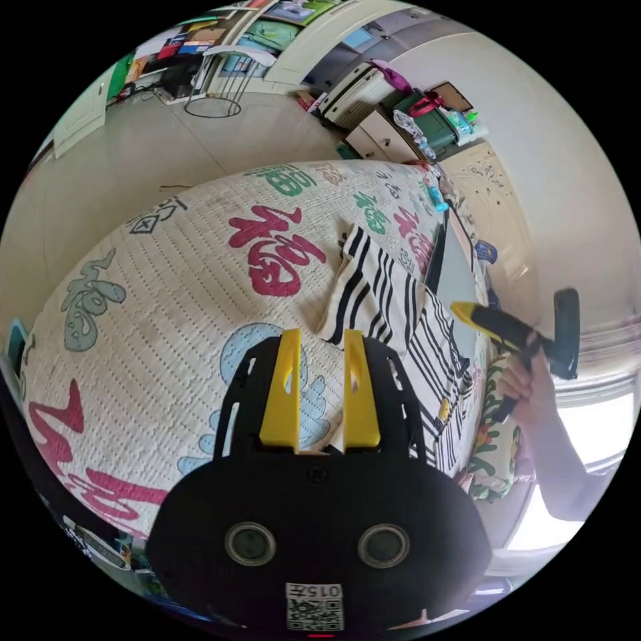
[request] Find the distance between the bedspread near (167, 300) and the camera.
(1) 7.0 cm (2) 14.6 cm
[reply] 2
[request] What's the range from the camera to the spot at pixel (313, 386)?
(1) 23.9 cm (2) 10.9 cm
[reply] 1
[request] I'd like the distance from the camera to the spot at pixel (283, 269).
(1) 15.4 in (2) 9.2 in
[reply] 2
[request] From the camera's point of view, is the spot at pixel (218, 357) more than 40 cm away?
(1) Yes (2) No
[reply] 2
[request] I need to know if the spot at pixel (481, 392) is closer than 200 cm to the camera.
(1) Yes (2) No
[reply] 1
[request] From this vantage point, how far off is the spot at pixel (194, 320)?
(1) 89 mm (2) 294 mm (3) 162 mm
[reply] 3
